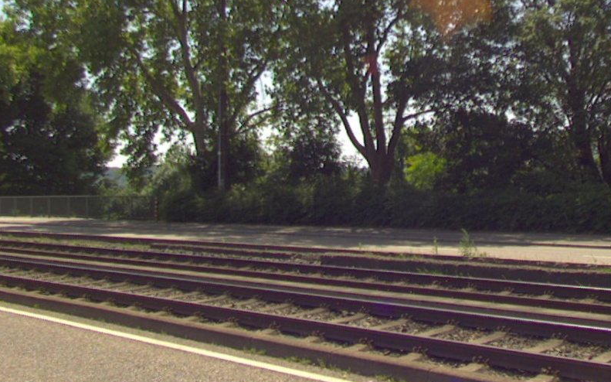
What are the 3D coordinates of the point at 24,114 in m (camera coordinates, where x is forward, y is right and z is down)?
(71.08, -24.87, -6.73)

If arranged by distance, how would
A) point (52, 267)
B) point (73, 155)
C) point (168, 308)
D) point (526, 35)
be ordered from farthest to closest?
point (73, 155), point (526, 35), point (52, 267), point (168, 308)

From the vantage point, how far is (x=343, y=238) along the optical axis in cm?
2662

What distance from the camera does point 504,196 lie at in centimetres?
2539

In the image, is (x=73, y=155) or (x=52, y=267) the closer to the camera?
(x=52, y=267)

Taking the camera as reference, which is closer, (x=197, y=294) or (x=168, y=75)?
(x=197, y=294)

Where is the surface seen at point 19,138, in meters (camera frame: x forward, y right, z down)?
(69.83, -24.84, -4.54)

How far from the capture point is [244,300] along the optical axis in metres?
11.3

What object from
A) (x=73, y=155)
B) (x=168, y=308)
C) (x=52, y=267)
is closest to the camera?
(x=168, y=308)

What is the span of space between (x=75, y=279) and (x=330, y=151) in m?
26.8

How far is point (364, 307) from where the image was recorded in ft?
34.2

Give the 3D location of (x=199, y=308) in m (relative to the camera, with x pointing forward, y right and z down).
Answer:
(11.71, -1.55, 1.70)

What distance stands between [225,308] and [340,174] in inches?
937

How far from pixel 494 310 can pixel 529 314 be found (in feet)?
1.70

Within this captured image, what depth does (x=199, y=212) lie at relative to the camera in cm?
3495

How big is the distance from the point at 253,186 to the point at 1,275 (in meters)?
22.7

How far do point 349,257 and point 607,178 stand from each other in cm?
1284

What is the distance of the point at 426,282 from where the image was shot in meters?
13.4

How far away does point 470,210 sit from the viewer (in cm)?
2507

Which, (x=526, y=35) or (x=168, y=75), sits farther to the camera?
(x=168, y=75)

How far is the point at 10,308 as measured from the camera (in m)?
10.6

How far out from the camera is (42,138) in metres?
72.7

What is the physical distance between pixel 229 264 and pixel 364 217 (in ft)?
38.0
